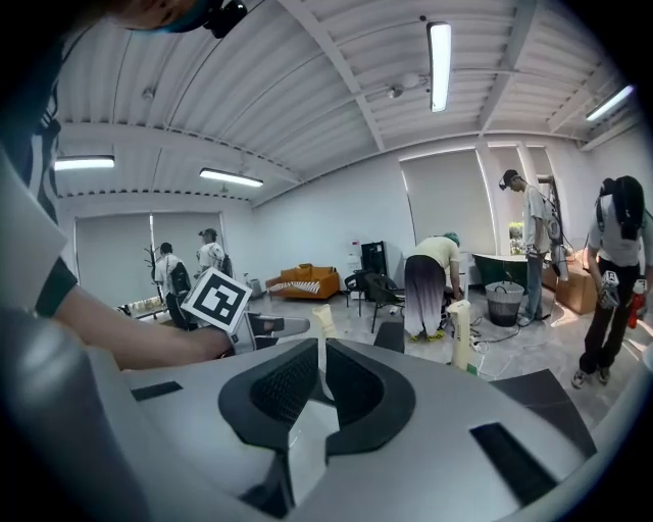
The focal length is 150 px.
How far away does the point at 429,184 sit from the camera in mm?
2267

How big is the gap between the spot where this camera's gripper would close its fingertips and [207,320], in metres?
0.140

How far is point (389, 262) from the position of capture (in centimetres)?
272.0

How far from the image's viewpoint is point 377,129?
5.834 ft

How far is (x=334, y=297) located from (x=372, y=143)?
10.039 ft

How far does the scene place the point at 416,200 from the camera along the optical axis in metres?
2.417

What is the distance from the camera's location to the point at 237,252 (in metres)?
3.667

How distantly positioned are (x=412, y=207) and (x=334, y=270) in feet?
6.413

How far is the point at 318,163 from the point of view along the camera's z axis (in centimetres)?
282.6

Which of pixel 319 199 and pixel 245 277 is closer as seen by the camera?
pixel 319 199

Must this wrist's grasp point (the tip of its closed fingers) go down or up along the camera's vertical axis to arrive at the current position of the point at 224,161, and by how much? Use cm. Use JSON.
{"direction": "up", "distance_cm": 158.8}

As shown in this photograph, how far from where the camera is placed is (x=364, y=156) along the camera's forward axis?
7.969 ft

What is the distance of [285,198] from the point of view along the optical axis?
3530 millimetres

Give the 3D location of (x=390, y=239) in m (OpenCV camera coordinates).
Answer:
(1.189, -0.415, 2.656)

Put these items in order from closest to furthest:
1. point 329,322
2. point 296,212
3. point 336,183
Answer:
point 329,322 < point 336,183 < point 296,212

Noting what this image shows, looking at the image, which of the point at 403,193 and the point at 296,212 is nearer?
the point at 403,193

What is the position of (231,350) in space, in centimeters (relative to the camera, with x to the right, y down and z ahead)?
(-12.5, 11.8, 17.1)

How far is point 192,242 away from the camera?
2835 millimetres

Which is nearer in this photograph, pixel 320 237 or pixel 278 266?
pixel 320 237

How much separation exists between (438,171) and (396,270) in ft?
6.491

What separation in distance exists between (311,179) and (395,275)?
2.650m

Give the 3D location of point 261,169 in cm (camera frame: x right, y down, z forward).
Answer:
(-108.7, -159.3, 232.0)

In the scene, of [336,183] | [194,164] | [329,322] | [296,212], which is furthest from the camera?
[296,212]

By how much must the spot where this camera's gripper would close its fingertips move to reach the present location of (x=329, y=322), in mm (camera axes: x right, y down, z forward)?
(17, 96, 254)

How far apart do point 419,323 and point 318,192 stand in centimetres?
297.0

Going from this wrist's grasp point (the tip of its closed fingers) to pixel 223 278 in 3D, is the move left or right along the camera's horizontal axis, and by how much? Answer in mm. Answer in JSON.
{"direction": "left", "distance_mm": 125}

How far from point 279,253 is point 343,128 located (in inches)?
118.68
